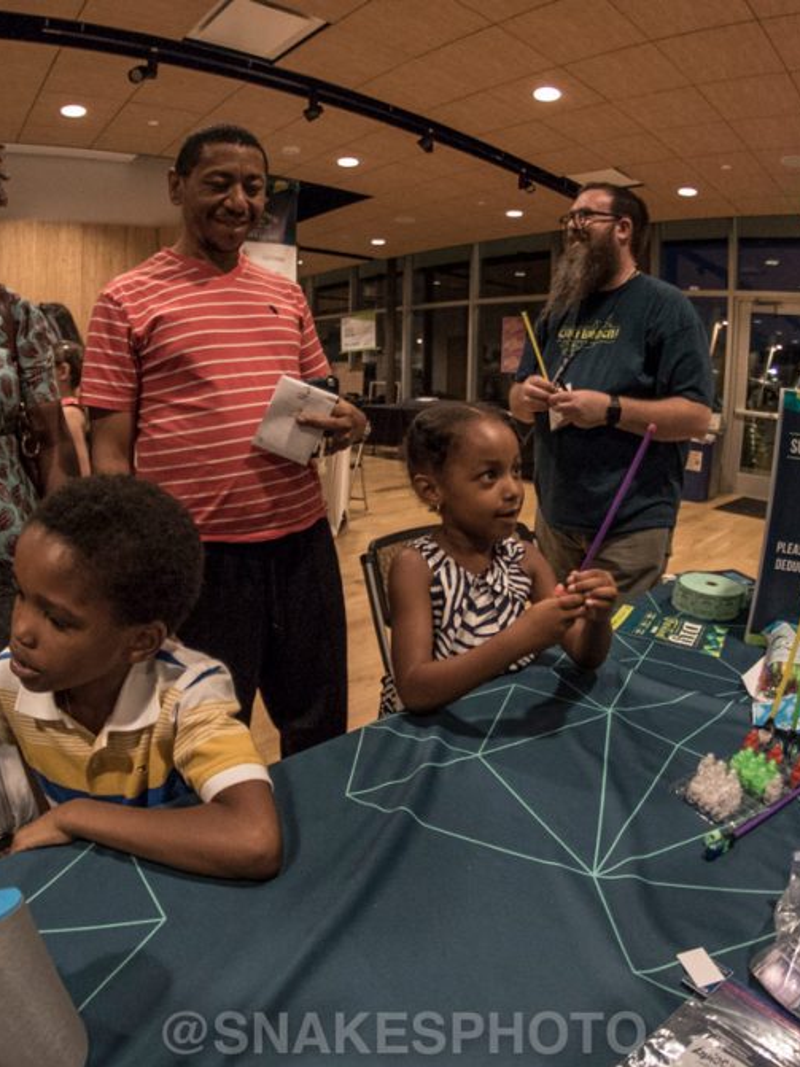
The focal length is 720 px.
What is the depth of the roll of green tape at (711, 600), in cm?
164.1
